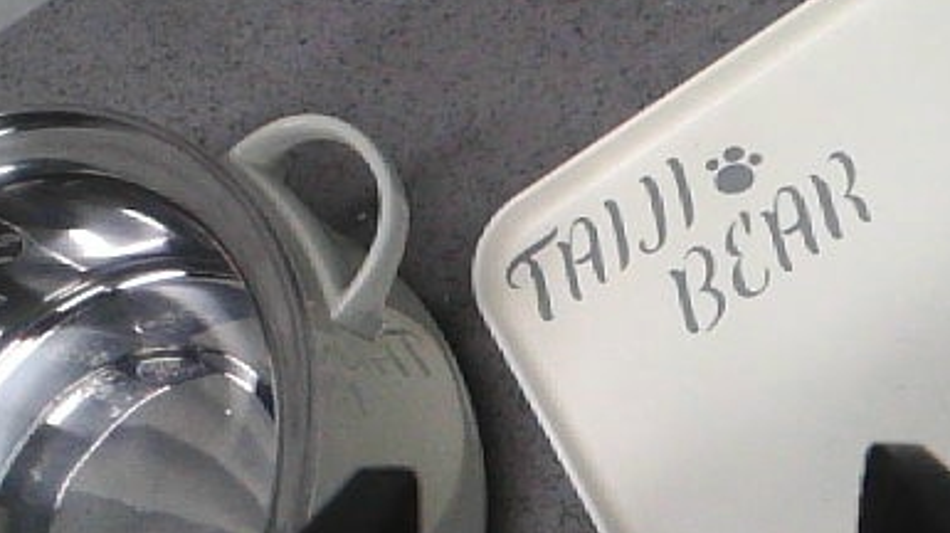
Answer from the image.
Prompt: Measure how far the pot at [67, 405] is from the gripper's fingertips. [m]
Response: Approx. 0.389 meters.

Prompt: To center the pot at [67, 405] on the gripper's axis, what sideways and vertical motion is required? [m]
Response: Left by 0.201 meters, then down by 0.154 meters.

